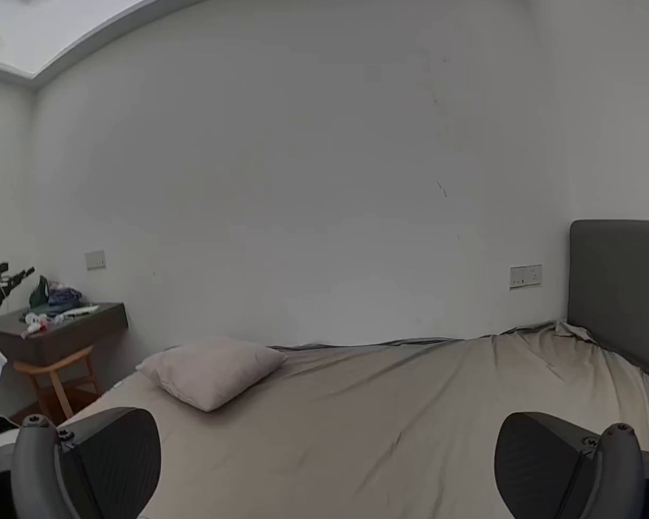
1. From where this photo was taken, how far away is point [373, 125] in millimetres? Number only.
1156
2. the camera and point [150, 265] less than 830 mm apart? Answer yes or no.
No.
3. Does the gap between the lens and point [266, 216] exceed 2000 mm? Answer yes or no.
No.
